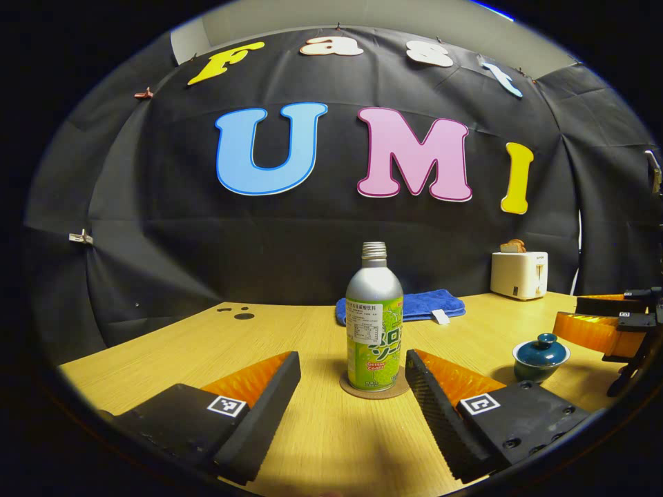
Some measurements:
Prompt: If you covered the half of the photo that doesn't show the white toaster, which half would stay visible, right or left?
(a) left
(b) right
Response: b

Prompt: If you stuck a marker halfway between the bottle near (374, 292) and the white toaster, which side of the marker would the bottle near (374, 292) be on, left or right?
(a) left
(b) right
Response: a

